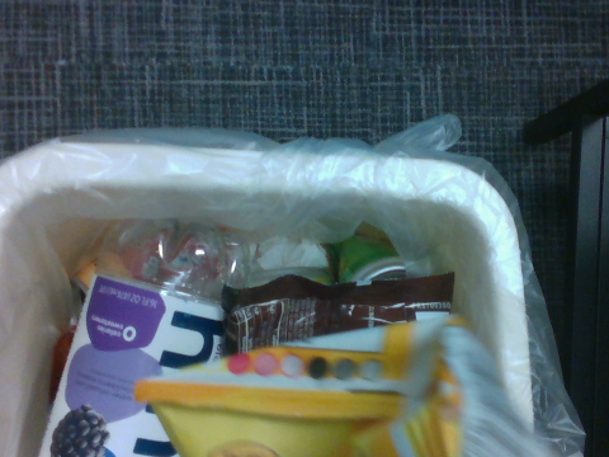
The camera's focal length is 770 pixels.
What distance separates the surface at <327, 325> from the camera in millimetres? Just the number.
315
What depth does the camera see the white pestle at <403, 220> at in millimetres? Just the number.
Not visible.
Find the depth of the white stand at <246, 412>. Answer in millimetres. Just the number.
No white stand visible.
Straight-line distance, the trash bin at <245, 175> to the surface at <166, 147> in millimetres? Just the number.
29
